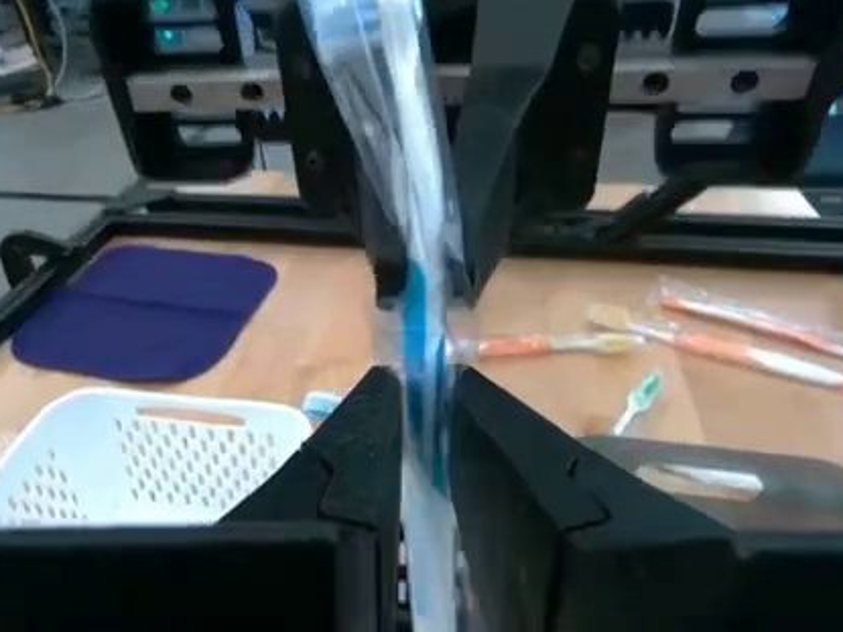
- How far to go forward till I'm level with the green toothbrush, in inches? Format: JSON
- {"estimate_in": 11.7}
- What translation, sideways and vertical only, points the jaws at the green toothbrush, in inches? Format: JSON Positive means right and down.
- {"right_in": 7.4, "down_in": 6.9}
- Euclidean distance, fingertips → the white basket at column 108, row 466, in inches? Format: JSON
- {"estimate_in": 12.1}
